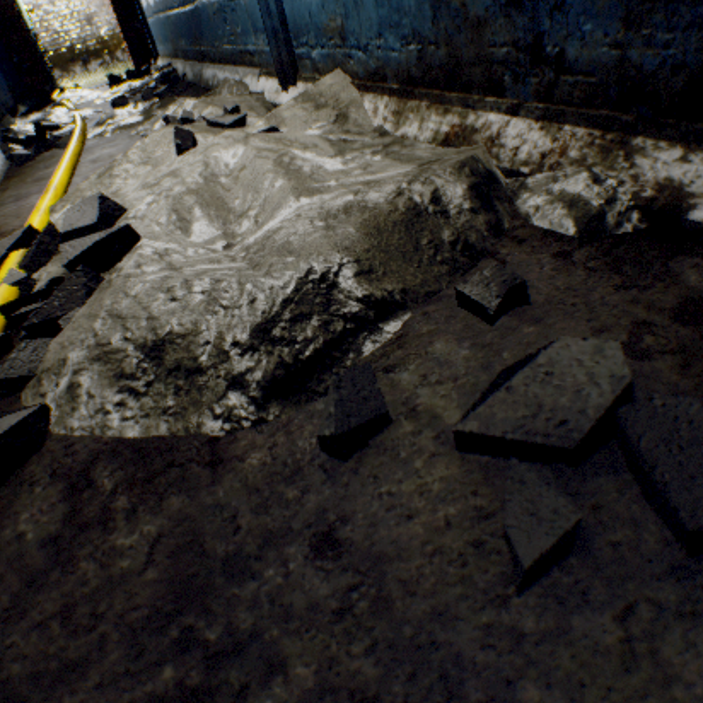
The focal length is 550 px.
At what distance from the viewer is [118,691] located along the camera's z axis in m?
0.57

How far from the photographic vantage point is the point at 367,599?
23.7 inches

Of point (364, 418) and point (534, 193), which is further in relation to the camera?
point (534, 193)

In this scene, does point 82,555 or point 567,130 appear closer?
point 82,555

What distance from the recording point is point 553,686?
52 centimetres

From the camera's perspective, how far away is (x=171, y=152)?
6.65ft

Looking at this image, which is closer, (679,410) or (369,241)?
(679,410)

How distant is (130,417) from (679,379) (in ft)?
2.64

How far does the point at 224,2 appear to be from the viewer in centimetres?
312

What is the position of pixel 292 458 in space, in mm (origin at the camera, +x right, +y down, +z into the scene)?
(-85, 142, 776)

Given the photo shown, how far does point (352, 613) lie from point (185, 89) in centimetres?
479

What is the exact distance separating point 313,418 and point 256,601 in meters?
0.27

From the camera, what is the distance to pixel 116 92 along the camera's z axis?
5.08m

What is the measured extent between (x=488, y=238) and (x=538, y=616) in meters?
0.76

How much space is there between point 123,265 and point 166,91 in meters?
2.95

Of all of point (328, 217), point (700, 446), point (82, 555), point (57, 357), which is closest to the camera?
point (700, 446)

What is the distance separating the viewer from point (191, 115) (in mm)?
2268

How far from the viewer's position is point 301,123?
1.97 meters

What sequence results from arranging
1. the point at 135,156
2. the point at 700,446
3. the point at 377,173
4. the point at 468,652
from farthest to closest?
the point at 135,156 → the point at 377,173 → the point at 700,446 → the point at 468,652

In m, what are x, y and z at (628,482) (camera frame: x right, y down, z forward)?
(0.30, 0.14, 0.66)

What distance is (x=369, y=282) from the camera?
100 centimetres

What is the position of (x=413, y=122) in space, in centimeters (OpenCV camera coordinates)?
(20, -75, 171)

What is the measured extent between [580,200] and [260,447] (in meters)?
0.82
